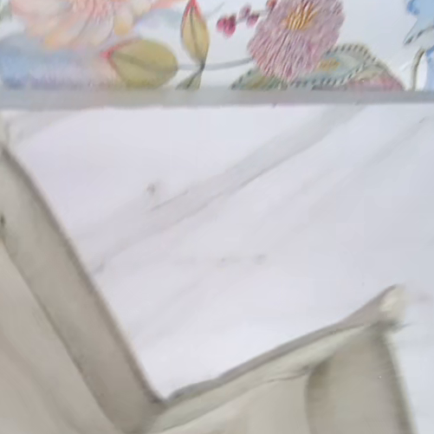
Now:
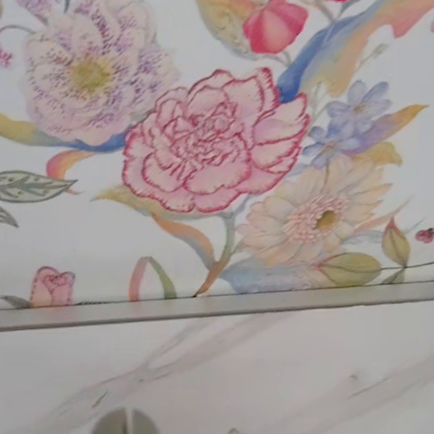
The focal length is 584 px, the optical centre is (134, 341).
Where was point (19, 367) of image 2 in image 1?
out of view
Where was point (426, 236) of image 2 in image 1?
[227, 27]
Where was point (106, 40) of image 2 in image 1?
out of view
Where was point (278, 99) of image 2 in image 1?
out of view
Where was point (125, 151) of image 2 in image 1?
out of view
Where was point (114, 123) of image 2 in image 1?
out of view
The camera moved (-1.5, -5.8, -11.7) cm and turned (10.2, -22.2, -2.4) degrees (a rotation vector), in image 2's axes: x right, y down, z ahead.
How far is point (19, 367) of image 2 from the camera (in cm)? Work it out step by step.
Match in image 1: out of view, so can't triangulate
Depth ≈ 57.5 cm
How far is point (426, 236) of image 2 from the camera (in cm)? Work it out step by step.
Match in image 1: (227, 27)
Lens distortion: small, but non-square pixels can throw off triangulation
Depth ≈ 57.2 cm
